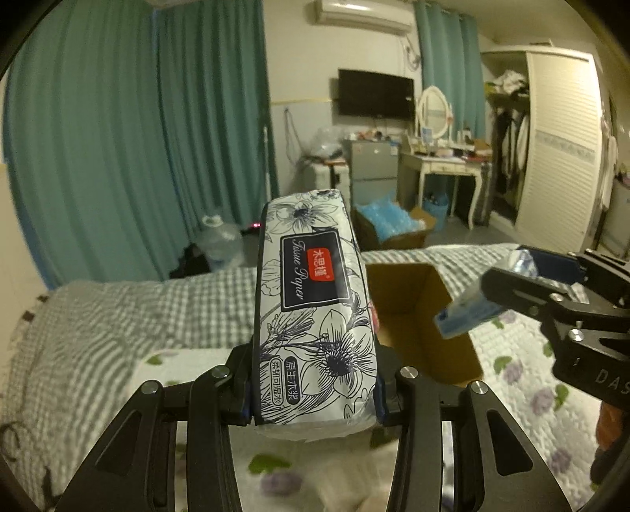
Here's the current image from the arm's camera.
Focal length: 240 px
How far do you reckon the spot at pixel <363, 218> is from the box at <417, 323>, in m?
1.333 m
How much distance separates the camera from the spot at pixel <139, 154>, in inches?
46.3 in
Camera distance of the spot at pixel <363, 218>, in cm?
161.2 cm
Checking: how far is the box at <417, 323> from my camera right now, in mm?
355 mm
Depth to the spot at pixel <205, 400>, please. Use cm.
6.3 cm
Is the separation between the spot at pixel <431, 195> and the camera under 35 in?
No
